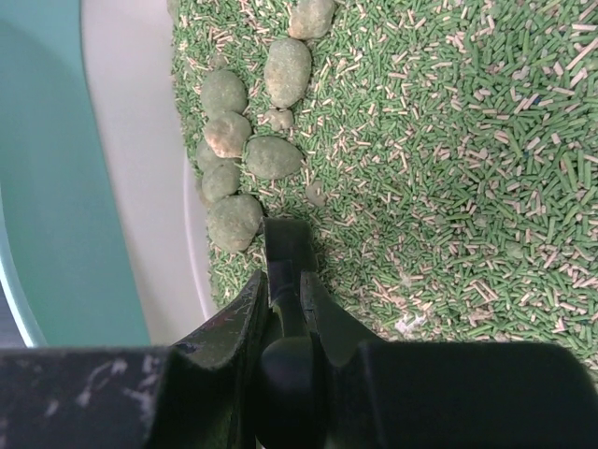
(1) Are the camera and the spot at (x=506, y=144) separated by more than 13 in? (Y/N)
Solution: N
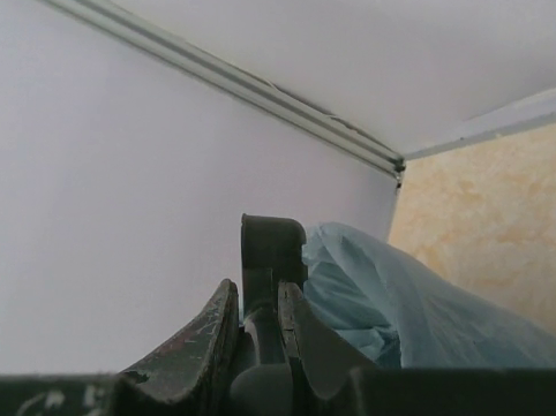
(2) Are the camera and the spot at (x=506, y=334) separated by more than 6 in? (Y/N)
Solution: Y
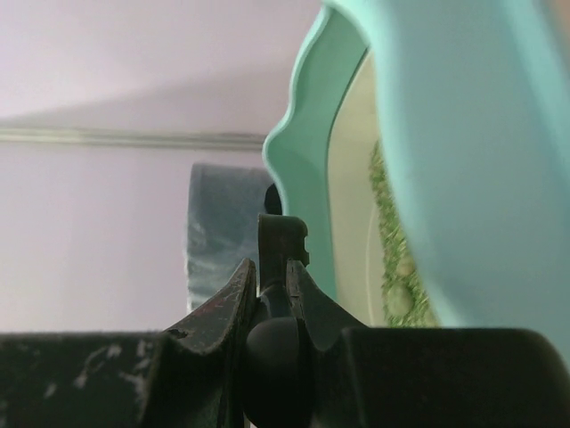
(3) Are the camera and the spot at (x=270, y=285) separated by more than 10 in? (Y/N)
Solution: N
